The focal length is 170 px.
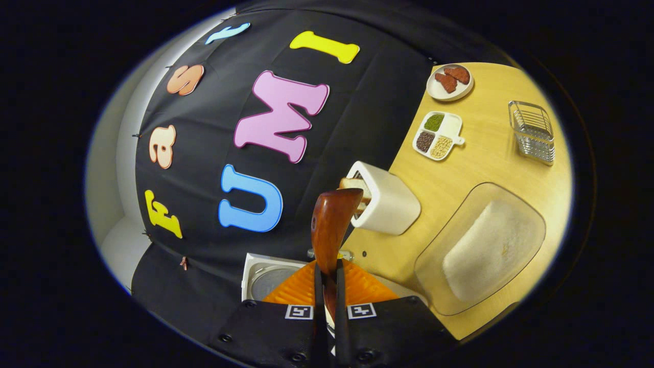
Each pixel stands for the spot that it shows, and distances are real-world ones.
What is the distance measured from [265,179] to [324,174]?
245 mm

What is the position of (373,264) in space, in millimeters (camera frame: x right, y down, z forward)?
(160, 303, 504)

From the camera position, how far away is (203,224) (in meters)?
0.671

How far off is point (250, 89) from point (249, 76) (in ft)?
0.242

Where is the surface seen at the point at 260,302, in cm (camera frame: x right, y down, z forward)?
(-3.5, 6.9, 6.1)

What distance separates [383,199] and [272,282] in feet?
1.207

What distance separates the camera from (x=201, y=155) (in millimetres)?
560

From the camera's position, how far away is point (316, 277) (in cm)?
10.2

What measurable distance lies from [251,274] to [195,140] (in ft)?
2.165

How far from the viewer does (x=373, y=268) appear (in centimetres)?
49.4

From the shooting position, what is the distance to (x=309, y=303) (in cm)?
7.0

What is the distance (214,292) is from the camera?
71.5 cm

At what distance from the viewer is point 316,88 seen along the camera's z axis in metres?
0.512

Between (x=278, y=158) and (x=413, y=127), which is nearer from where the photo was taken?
(x=413, y=127)

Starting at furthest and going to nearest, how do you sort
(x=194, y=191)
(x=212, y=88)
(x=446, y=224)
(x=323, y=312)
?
1. (x=194, y=191)
2. (x=212, y=88)
3. (x=446, y=224)
4. (x=323, y=312)

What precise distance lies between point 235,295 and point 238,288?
0.394 ft

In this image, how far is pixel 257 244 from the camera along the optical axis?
735mm

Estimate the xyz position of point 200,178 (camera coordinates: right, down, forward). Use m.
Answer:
(-0.601, -0.053, 0.604)

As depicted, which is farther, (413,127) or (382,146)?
(382,146)

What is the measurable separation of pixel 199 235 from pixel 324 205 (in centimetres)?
96.0

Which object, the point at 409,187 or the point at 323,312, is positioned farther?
the point at 409,187

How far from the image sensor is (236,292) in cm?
75.2

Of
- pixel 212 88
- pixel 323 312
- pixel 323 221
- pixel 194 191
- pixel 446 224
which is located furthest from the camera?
pixel 194 191
